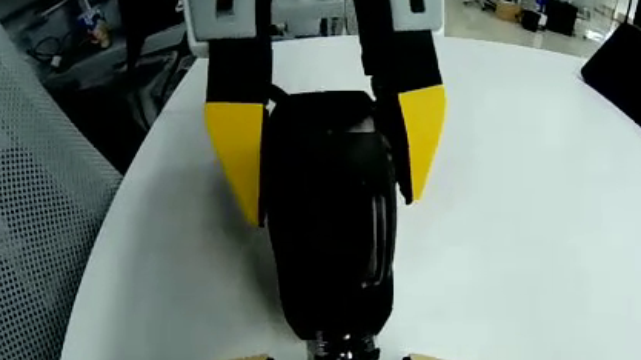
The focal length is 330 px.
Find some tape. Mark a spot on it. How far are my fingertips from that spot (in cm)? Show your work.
Where the fingertips would meet: at (338, 354), depth ~ 12.5 cm
Tape: at (328, 245), depth ~ 10.0 cm
Ahead = object depth - fingertip depth = 10.0 - 12.5 = -2.5 cm
Right of the fingertips ~ -0.4 cm
Down from the fingertips ~ -4.9 cm
Distance = sqrt(ahead**2 + right**2 + down**2) = sqrt((-2.5)**2 + (-0.4)**2 + (-4.9)**2) = 5.5 cm
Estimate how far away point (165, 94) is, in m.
1.183
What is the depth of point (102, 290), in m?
0.153
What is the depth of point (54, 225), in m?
0.164
